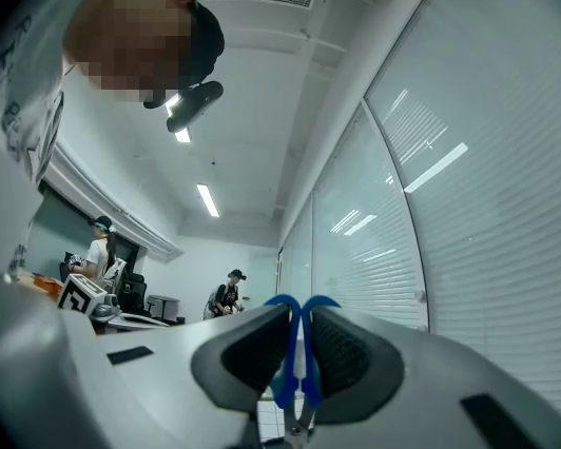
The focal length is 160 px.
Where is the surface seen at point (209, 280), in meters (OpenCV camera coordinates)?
(-1.994, 1.540, 4.172)

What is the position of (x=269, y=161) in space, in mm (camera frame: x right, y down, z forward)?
(-230, -1207, 2973)

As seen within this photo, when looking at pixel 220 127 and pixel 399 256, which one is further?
pixel 220 127

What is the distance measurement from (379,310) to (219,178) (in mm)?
3773

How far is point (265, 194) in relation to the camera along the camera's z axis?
3974mm

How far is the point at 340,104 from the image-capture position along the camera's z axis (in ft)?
4.162

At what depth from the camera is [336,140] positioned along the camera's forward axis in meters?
1.243

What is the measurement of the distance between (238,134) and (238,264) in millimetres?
3342

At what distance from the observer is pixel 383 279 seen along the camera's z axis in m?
0.540

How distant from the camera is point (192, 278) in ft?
13.554

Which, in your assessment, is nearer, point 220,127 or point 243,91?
point 243,91

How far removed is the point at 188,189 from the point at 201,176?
758 millimetres

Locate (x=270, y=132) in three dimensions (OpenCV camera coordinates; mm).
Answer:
(-191, -1483, 2378)

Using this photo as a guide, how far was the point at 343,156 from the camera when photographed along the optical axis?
1.133 m

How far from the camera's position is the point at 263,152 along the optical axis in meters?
2.786

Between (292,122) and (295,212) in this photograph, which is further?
(295,212)

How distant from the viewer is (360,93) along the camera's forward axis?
0.897 metres

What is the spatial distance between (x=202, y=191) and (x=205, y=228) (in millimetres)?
2124

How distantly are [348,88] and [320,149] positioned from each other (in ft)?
2.463

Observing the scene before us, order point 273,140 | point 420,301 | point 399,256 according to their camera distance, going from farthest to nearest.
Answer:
point 273,140 → point 399,256 → point 420,301

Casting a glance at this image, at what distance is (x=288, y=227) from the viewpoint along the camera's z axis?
340.1cm

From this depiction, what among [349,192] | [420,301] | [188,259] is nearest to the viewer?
[420,301]

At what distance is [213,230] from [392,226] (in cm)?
496.7
